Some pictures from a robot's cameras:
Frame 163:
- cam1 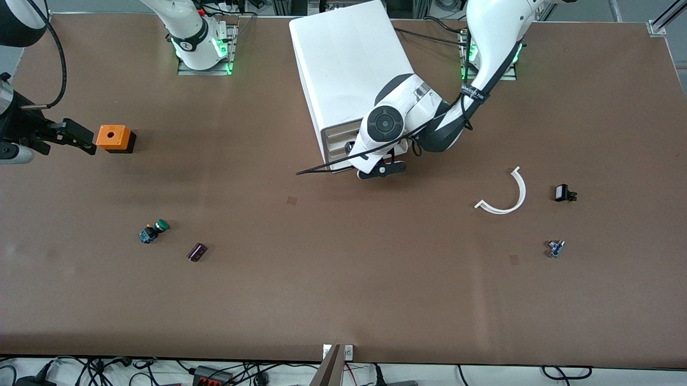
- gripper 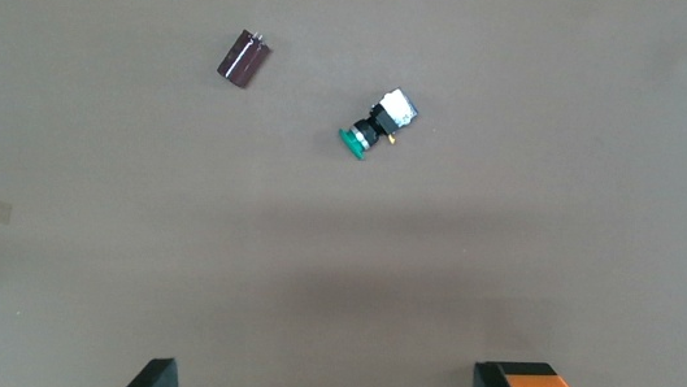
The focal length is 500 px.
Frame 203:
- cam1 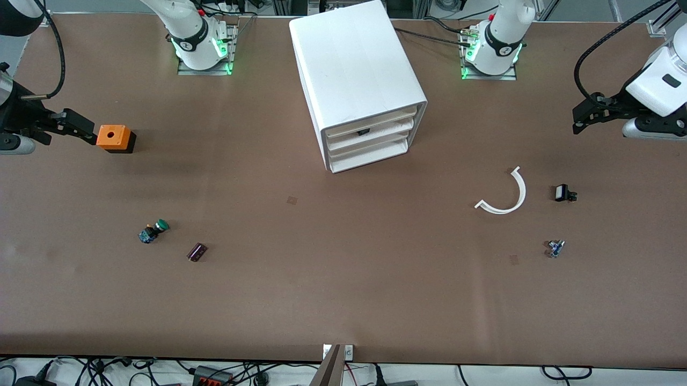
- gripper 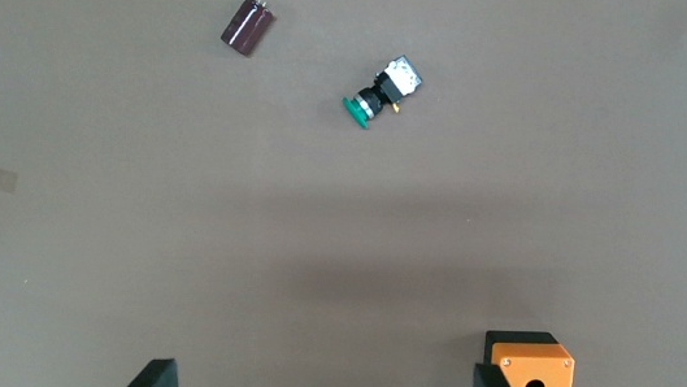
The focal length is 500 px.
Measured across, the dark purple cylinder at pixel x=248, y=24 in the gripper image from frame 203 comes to 32 millimeters.
